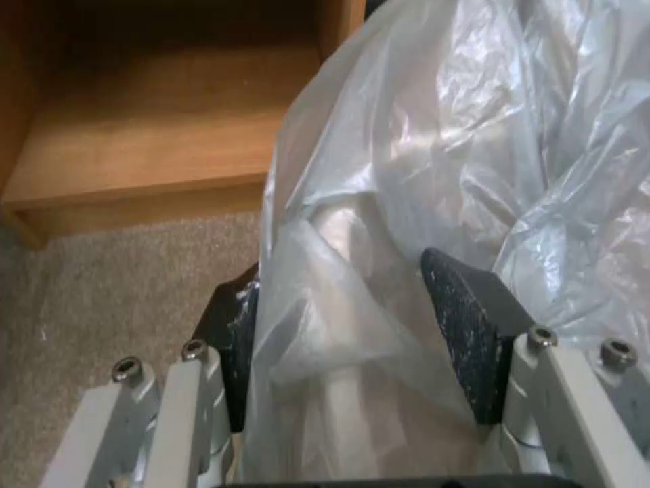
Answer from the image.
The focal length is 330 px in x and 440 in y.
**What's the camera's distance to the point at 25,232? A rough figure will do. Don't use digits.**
three hundred seventy-seven millimetres

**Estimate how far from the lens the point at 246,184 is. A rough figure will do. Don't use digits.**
four hundred seven millimetres

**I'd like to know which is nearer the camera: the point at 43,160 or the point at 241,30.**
the point at 43,160

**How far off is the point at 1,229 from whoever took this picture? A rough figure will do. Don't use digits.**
four hundred one millimetres

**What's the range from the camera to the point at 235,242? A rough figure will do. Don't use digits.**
four hundred twelve millimetres

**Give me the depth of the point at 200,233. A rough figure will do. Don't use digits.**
four hundred fourteen millimetres

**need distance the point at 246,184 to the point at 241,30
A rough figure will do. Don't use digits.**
two hundred five millimetres

